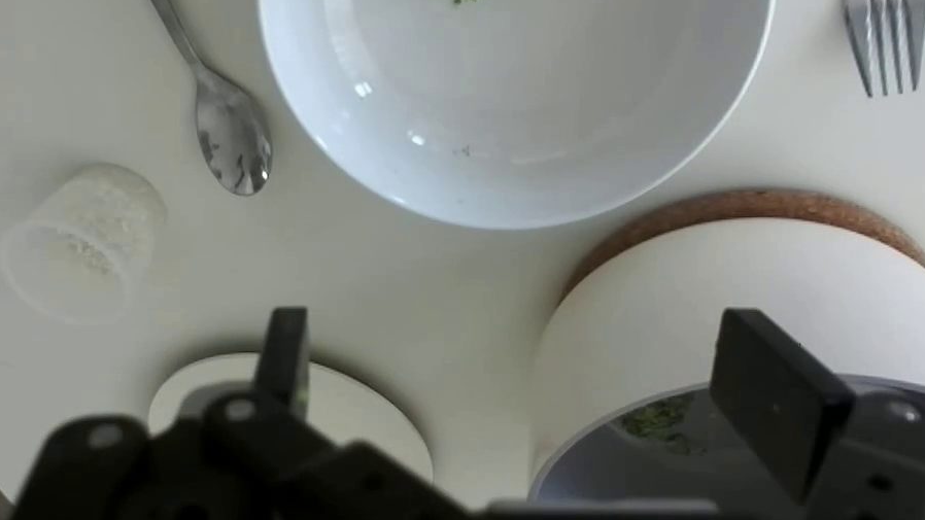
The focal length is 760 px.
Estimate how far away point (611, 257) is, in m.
0.375
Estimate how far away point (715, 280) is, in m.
0.303
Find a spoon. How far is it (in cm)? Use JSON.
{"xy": [231, 119], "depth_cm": 37.3}
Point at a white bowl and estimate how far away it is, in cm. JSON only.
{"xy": [510, 107], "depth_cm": 34.1}
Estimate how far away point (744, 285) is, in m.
0.294
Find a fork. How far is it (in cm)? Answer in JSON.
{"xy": [885, 1], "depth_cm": 28.9}
